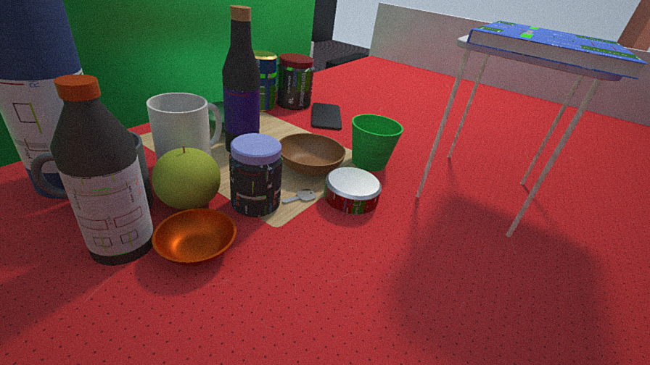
What distance separates point (67,217) from the camera, in m?
0.401 meters

What's the straight distance from the can seen at (352,190) over to the bottle seen at (241,79), in m?
0.243 meters

The bottle seen at (241,79) and the book seen at (558,47): which one is nearer to the camera?
The book

Would you say point (212,311) or point (508,62) is farther from the camera?
Point (508,62)

For my depth test, please say which of the bowl seen at (311,153) and the can seen at (352,190) is the farther object.
The bowl

Depth check: which is nearer the camera, point (521,347) or point (283,169)?
Point (521,347)

Estimate the camera's range to point (29,97). Answer in m.
0.355 meters

